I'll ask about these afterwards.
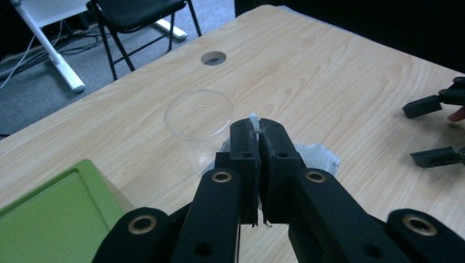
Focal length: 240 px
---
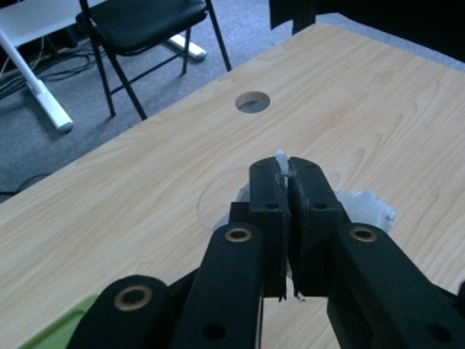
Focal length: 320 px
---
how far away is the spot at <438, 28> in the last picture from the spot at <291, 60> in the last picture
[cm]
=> 56.0 cm
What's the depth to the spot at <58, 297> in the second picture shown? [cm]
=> 30.5 cm
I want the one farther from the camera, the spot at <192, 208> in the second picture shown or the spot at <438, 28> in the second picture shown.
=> the spot at <438, 28> in the second picture shown
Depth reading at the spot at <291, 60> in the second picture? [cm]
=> 50.4 cm
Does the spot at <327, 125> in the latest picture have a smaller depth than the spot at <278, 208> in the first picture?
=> no
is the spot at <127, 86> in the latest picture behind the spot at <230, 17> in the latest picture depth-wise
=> no
